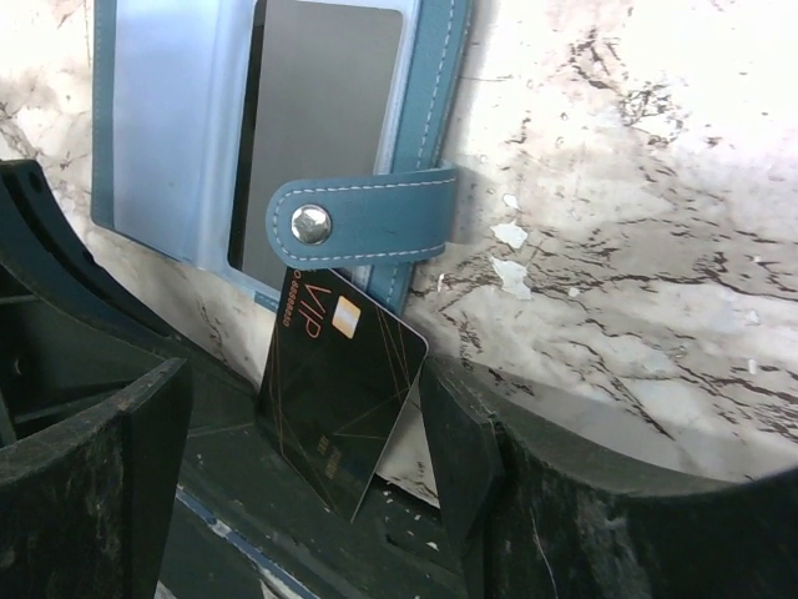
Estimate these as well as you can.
Input: Measure how far the black VIP card seen at (346, 356) is from the gripper's fingertips. In centimeters, please.
Output: Approx. 1.8 cm.
Input: How far forward along the tool axis does the grey credit card seen at (331, 43) sit relative to the gripper's fingertips in centimeters?
Output: Approx. 6.6 cm.
Input: In the left-right direction, how far is the grey credit card seen at (331, 43) from the fingers in centimeters?
Output: Right by 0.7 cm.
